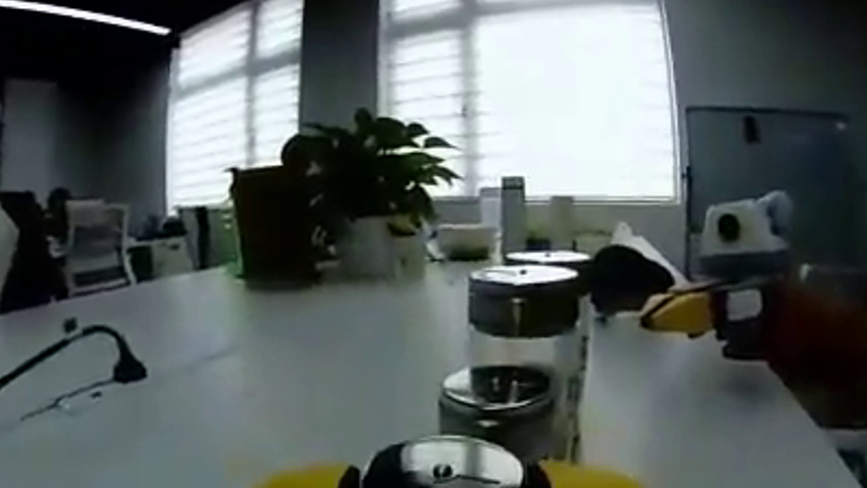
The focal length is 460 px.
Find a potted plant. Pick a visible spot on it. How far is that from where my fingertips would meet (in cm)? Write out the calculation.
Where the fingertips would meet: pixel (440, 442), depth ≈ 12.4 cm
Potted plant: pixel (373, 171), depth ≈ 96.1 cm
Ahead = object depth - fingertip depth = 96.1 - 12.4 = 83.7 cm
Right of the fingertips ≈ -16.0 cm
Down from the fingertips ≈ -25.4 cm
Distance = √(ahead² + right² + down²) = √(83.7² + (-16.0)² + (-25.4)²) = 88.9 cm
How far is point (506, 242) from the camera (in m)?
1.24
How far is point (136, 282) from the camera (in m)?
2.50
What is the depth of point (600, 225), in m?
2.31
